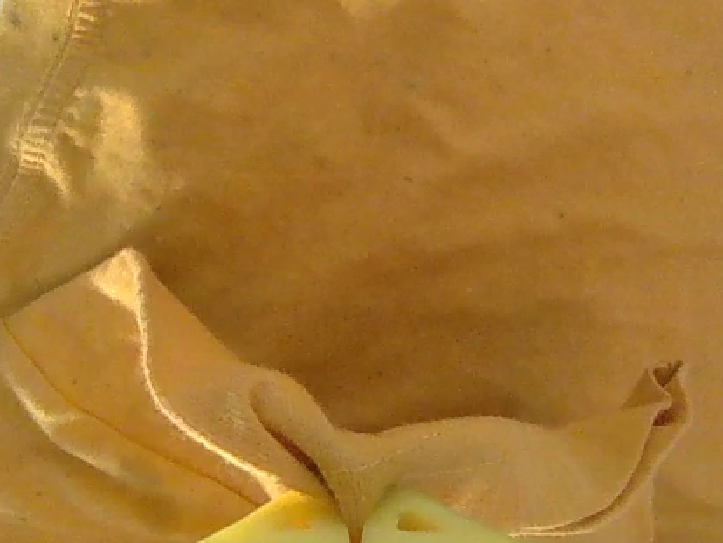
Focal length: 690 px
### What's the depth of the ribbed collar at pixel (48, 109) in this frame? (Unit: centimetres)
It's 19.0 centimetres away.

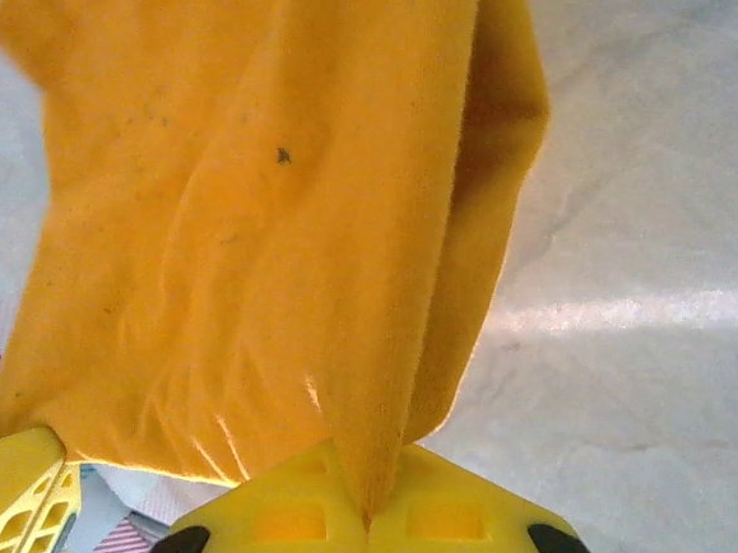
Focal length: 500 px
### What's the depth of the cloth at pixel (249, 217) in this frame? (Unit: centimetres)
It's 15.6 centimetres away.

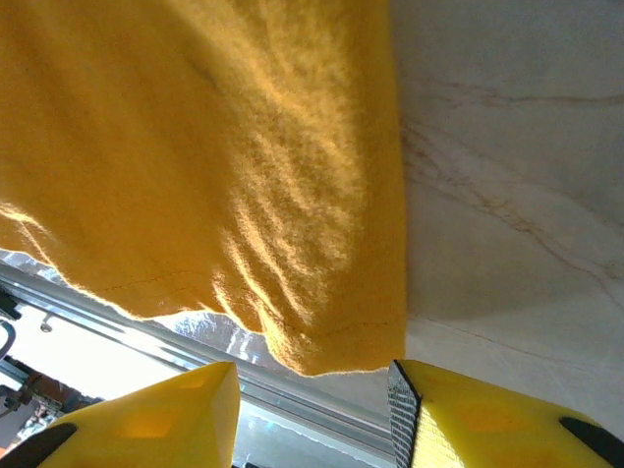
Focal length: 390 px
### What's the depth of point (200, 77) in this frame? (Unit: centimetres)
It's 6.9 centimetres away.

